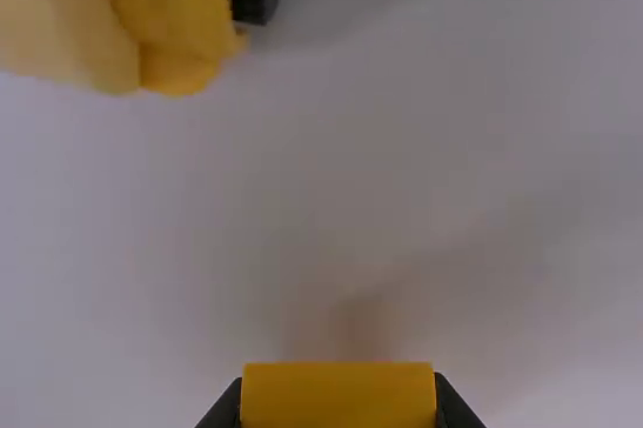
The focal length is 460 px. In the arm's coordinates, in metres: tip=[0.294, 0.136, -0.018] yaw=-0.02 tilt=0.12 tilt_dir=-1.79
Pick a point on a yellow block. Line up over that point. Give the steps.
Yellow block: pixel (339, 427)
Going straight down, the gripper lands at: (342, 330)
Gap right in the picture ≈ 0.000 m
Gap up in the picture ≈ 0.016 m (measured parallel to the ground, though from here the point appears below the landing spot)
Picture right, in the arm's axes = (cos(yaw), sin(yaw)) = (cos(-0.02), sin(-0.02)) = (1.000, -0.020)
Picture up, in the arm's axes = (-sin(yaw), cos(yaw)) = (0.020, 1.000)
Move = gap right × picture right + gap up × picture up = 0.000 × (1.000, -0.020) + 0.016 × (0.020, 1.000) = (0.000, 0.016) m
Goal = tip + move = (0.294, 0.136) + (0.000, 0.016) = (0.294, 0.152) m
Distance to move = √(0.000² + 0.016²) = 0.016 m
Already lined up (within 0.02 m)? 0.016 < 0.02, so yes
